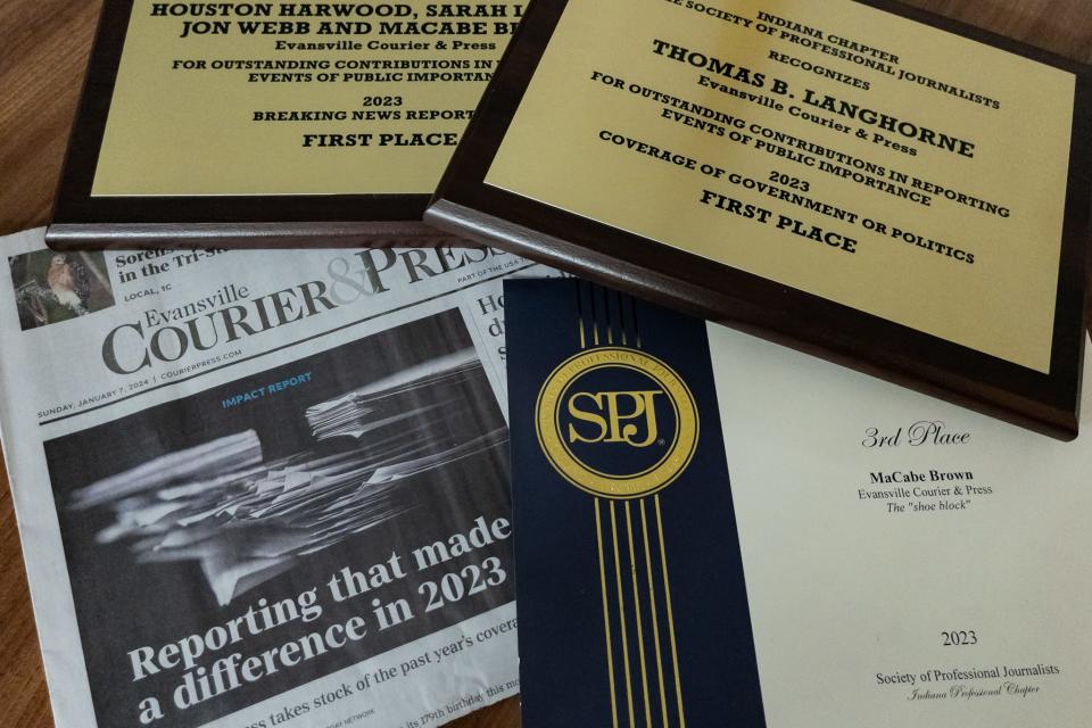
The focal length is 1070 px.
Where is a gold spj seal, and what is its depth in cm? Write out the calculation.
Position in the image: (617, 422)
Endpoints: (538, 396), (695, 447)
Apparent span = √((695 − 538)² + (447 − 396)²) = 165 px
Real span ≈ 5.9 cm
Distance from the camera = focal length × real span / apparent span = 1070 × 5.9 / 165 = 38.3 cm
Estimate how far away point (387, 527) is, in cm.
38.2
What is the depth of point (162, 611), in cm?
37.1
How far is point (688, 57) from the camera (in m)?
0.388
